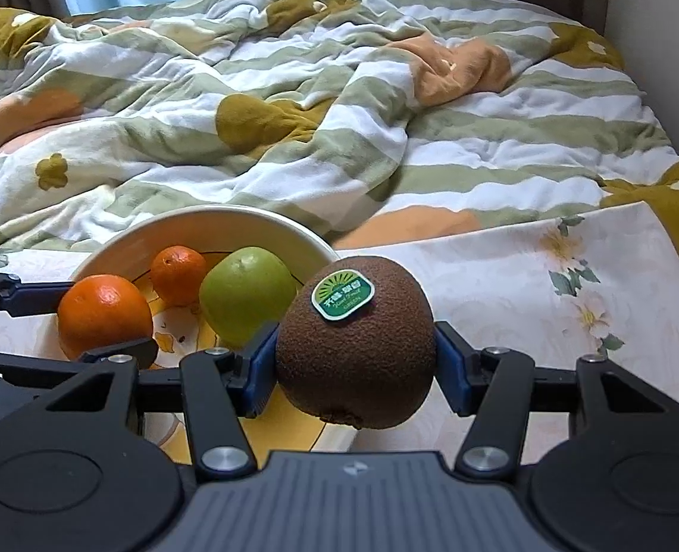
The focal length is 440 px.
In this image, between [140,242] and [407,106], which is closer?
[140,242]

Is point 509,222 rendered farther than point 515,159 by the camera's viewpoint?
No

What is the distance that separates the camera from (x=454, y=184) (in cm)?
54.6

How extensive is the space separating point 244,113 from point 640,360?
0.562m

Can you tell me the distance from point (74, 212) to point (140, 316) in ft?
1.535

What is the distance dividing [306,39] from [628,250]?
0.757 metres

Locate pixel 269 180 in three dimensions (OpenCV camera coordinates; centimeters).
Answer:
(-7.9, -10.8, 49.3)

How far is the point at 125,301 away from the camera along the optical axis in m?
0.213

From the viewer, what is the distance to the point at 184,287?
0.243 m

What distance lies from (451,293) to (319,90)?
527mm

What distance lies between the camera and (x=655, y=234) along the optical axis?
256 mm

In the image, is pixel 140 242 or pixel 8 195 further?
pixel 8 195

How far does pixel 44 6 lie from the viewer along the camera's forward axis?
0.960 m

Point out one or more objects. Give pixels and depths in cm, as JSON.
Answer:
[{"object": "floral sheet", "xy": [556, 299], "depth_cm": 25.0}, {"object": "rumpled striped blanket", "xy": [288, 109], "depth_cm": 63.1}, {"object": "kiwi", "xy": [356, 341], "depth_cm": 11.3}]

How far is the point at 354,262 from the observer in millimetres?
130

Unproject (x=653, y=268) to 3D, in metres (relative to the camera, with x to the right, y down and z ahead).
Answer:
(0.211, 0.001, 0.245)

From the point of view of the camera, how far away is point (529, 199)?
0.475m

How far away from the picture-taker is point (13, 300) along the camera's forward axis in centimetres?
17.8
